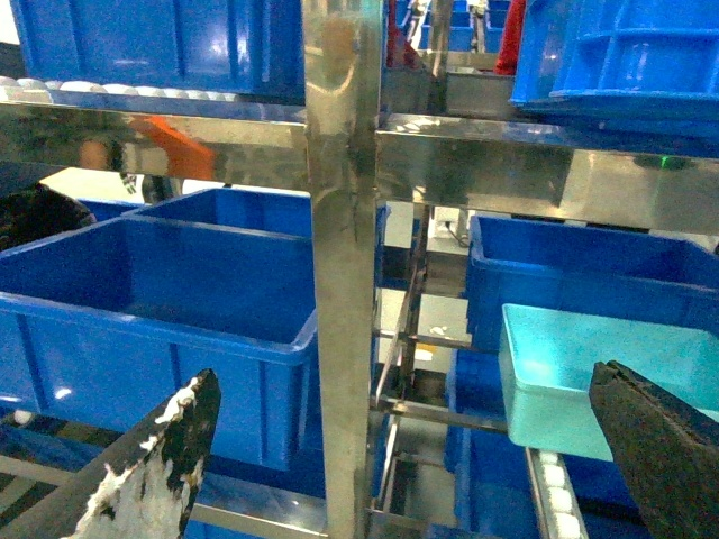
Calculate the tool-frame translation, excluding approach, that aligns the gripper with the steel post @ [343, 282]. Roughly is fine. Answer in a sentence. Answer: It's 0.02 meters left and 0.08 meters down in the gripper's frame.
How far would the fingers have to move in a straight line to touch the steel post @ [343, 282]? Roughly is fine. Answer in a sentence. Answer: The Euclidean distance from the gripper fingertips to the steel post @ [343, 282] is 0.19 meters.
